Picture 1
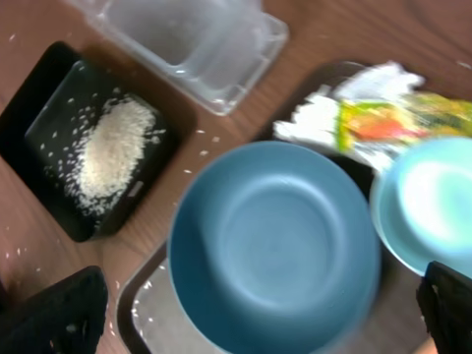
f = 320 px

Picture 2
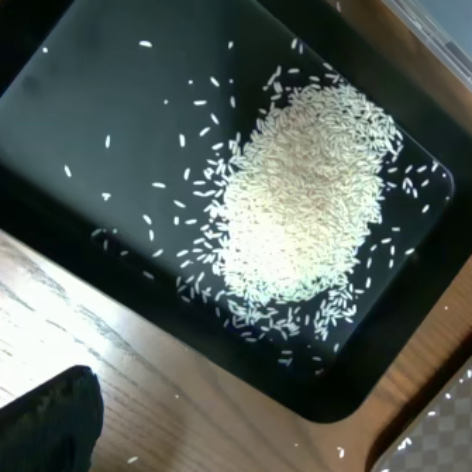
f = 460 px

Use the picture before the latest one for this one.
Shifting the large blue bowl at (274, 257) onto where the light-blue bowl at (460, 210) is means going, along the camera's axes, 163 millimetres to the right, 54 millimetres up and 52 millimetres back.
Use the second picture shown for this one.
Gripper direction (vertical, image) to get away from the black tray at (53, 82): down.
